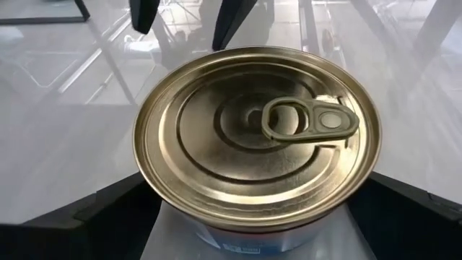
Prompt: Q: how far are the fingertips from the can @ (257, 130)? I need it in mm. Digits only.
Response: 34

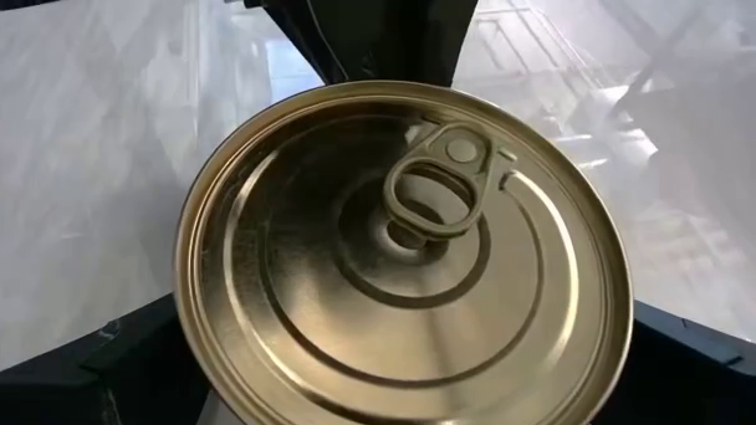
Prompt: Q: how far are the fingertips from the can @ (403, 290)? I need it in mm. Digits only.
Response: 39

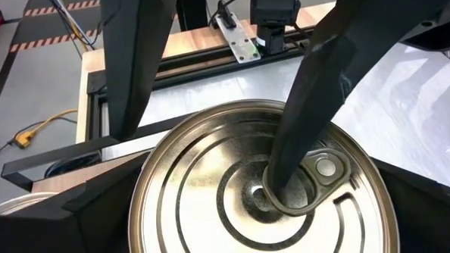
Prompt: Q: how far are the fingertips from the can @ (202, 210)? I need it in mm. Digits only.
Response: 34

